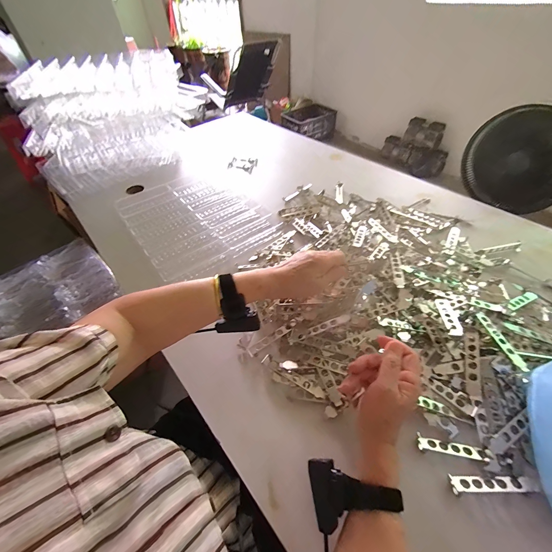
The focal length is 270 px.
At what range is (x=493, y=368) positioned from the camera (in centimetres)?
42.7

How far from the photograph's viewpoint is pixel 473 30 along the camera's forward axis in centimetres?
185.8

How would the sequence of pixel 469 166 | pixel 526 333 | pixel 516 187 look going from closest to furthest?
1. pixel 526 333
2. pixel 516 187
3. pixel 469 166

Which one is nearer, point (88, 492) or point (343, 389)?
point (88, 492)

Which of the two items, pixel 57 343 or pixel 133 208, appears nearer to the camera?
pixel 57 343

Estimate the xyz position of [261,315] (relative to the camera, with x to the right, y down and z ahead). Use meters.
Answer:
(-0.029, 0.079, 0.534)

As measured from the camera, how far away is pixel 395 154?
2.25 meters

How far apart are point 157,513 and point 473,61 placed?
9.258 ft

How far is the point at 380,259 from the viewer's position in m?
0.58

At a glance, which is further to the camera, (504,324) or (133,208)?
(133,208)

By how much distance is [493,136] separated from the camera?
2.907 ft

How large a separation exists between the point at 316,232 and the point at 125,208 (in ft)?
1.80

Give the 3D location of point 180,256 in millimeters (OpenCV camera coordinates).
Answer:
(-235, -48, 666)

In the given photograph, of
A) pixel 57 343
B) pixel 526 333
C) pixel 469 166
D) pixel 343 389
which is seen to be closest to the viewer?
pixel 57 343

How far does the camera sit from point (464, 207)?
786 mm

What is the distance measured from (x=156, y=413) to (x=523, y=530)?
1.688ft

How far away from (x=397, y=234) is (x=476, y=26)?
2.23 m

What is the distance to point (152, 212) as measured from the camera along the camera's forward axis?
0.78 meters

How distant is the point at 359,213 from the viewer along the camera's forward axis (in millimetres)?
760

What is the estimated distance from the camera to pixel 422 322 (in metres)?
0.49

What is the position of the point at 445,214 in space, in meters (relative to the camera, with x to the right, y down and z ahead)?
(0.458, -0.166, 0.734)

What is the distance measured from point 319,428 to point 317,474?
0.237ft

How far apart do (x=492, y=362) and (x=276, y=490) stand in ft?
1.25
